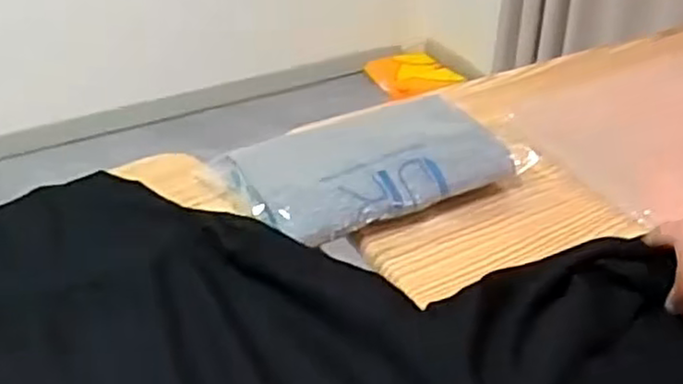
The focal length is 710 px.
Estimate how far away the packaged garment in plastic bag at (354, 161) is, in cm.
67.3
